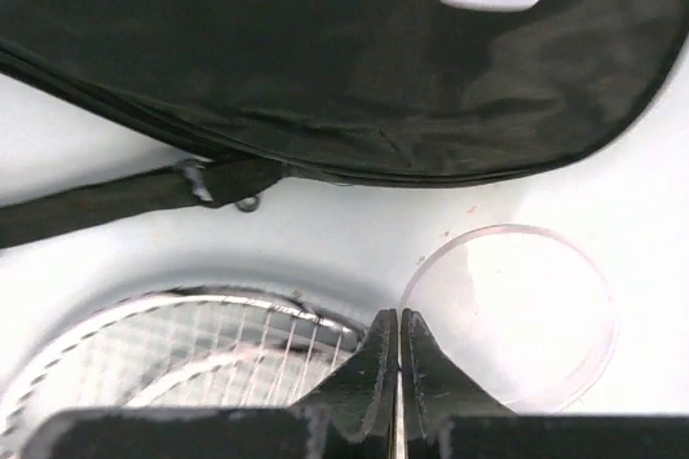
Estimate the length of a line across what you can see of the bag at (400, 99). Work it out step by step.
Physical span ≈ 23.1 cm
Edge pixels: (63, 99), (650, 99)
Span in the image = 650 − 63 = 587 px
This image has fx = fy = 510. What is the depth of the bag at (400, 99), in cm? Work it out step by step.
Distance from the camera = focal length × physical span ÷ span in the image = 510 × 23.1 ÷ 587 = 20.1 cm
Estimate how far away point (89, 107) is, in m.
0.192
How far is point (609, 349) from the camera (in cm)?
23.7
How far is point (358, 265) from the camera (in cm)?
22.5
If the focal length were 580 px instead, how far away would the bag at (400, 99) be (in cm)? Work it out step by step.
Distance from the camera = focal length × physical span ÷ span in the image = 580 × 23.1 ÷ 587 = 22.8 cm
